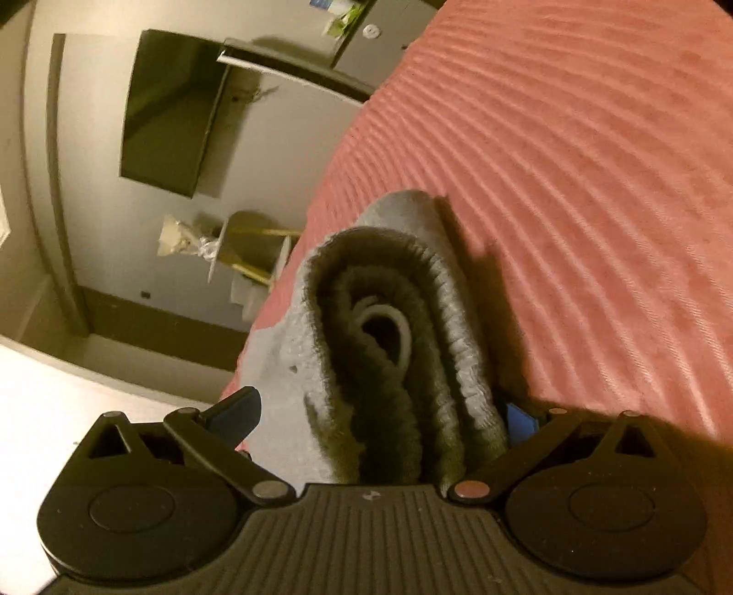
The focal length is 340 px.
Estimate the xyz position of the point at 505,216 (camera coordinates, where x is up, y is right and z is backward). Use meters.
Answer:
(0.051, 0.069, -0.166)

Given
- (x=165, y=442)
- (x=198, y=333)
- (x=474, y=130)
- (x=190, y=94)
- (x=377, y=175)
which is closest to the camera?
(x=165, y=442)

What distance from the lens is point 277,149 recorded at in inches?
69.01

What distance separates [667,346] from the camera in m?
0.081

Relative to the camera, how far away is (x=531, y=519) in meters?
0.046

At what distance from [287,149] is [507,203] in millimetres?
1902

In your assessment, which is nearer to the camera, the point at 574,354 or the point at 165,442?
the point at 165,442

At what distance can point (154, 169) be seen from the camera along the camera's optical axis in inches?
65.35

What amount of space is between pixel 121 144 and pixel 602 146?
231.2 cm

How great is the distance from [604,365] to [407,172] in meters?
0.224

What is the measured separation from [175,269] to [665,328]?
9.374 feet

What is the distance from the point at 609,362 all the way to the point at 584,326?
0.061 feet

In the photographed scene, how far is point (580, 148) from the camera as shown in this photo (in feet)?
0.401

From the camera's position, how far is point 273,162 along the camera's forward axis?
181.7 cm

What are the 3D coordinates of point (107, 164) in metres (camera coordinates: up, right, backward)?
(0.971, -1.745, -1.586)

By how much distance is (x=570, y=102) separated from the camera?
12.6 cm

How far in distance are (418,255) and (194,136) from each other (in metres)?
2.003

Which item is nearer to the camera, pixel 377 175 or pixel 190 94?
pixel 377 175

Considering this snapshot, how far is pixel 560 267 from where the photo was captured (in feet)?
0.426

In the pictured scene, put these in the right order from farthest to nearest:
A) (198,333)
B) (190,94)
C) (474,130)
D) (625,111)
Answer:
(198,333)
(190,94)
(474,130)
(625,111)

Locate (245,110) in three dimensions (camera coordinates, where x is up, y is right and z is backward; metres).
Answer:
(1.101, -0.697, -1.541)

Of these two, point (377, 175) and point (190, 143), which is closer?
point (377, 175)

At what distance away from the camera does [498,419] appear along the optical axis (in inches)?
4.41
